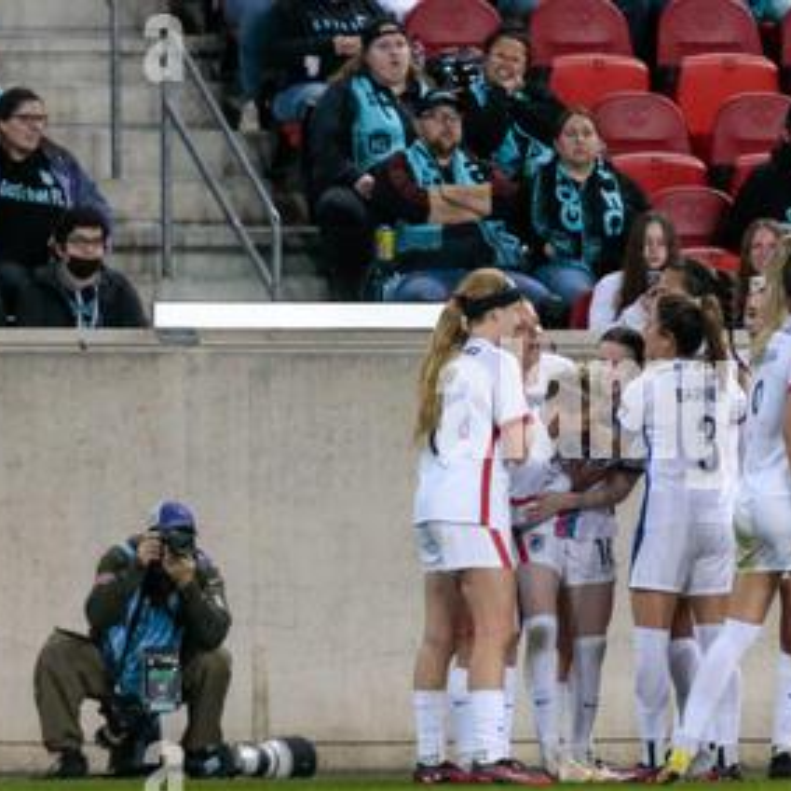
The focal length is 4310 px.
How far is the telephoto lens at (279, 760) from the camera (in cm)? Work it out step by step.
Endpoints: (233, 761), (317, 755)
Actual size: about 31.9 cm
Size in pixels = sqrt((317 - 233)^2 + (761 - 755)^2) = 84 px
Distance = focal length * actual size / size in pixels = 4310 * 31.9 / 84 = 1636.8 cm
